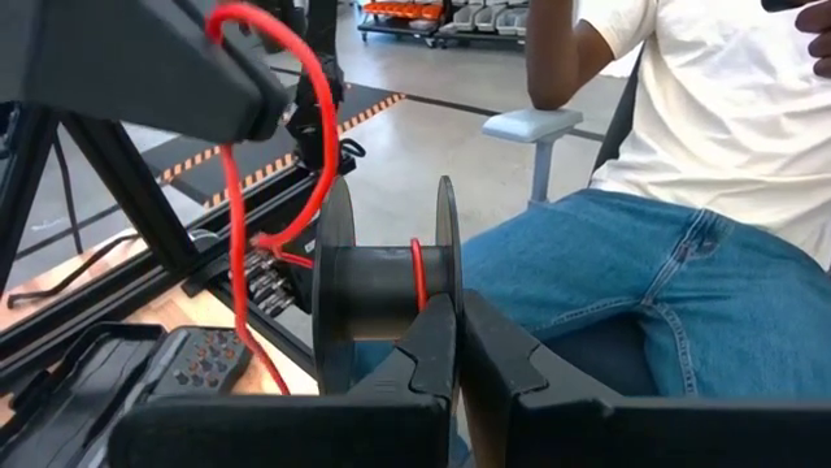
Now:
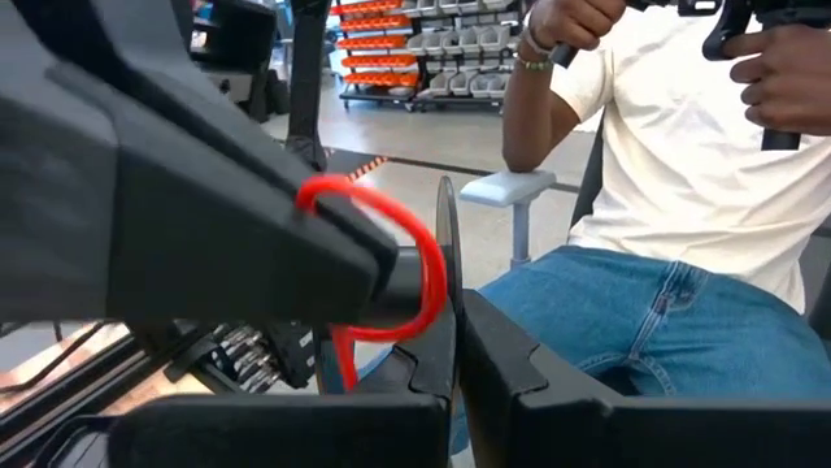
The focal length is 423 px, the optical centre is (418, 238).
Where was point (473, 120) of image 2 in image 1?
[497, 58]
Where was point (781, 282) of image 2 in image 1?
[809, 236]
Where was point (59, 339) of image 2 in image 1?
[79, 252]
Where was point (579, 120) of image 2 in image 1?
[613, 56]
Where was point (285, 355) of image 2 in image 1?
[298, 279]
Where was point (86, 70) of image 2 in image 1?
out of view
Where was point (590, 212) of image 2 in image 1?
[615, 156]
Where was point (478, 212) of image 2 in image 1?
[494, 158]
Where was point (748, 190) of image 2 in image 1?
[791, 137]
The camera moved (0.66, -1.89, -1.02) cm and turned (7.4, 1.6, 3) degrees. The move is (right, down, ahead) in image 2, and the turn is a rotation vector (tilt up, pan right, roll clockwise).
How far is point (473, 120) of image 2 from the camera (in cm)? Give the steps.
Same point in image 1: (497, 58)
Lens distortion: small
With the camera's turn undone = (497, 58) rotated by (-7.4, -1.6, -3) degrees = (474, 117)
Disparity in y = 117 - 120 = -3 px, too small to triangulate
Depth ≈ 332.2 cm
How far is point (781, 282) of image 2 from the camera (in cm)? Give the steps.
Same point in image 1: (809, 236)
Lens distortion: small
With the camera's turn undone = (809, 236) rotated by (-7.4, -1.6, -3) degrees = (790, 270)
Disparity in y = 270 - 282 = -12 px
Pixels from centre = 270 - 238 = 32 px
Depth = (focal length * move down - pixels from centre * move ahead) / disparity = (423 * (-1.89) - 32 * (-1.02)) / (-12) = (-799.47 - (-32.64)) / (-12) = -766.83 / (-12) = 63.9 cm
